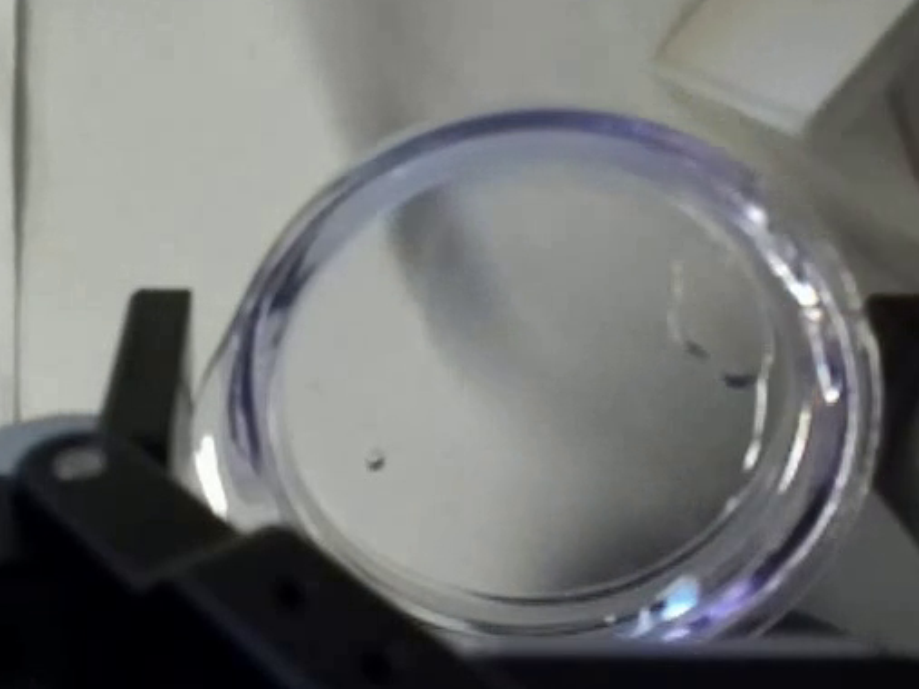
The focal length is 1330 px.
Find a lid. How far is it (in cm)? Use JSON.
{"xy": [551, 408], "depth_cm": 22.1}
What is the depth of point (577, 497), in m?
0.22
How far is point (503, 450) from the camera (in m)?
0.22
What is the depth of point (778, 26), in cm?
17.3
